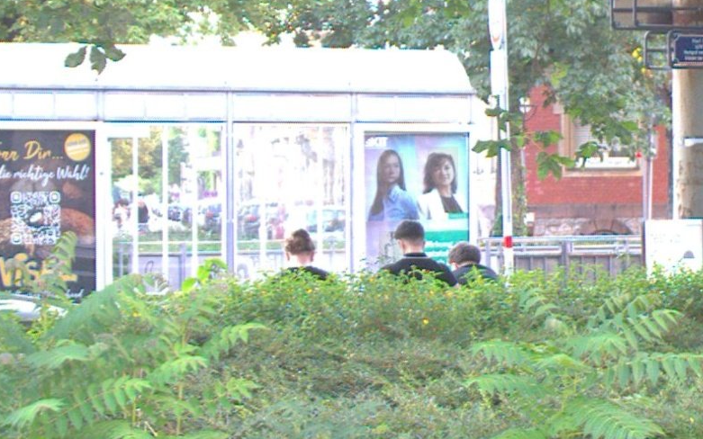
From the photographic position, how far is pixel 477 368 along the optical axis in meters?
14.4

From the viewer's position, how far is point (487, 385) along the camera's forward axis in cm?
1381

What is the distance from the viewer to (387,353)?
14.5 meters

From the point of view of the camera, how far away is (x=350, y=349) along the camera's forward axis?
15544mm

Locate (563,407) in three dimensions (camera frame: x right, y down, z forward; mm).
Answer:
(922, 812, 13382)

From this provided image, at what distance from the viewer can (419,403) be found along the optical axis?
525 inches

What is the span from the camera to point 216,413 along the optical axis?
1189 centimetres

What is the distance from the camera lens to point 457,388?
1377 cm

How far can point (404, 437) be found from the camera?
12334mm

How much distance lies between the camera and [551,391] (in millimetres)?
11834
